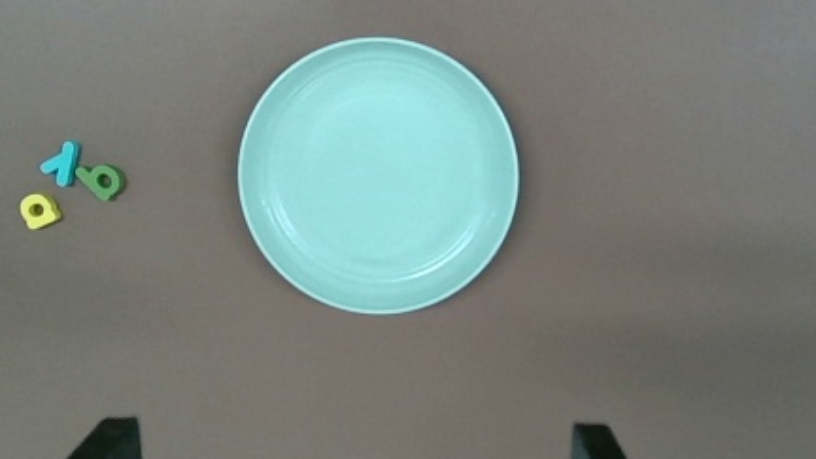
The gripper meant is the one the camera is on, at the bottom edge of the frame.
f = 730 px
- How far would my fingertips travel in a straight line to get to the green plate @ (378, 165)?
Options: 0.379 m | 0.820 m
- 0.379 m
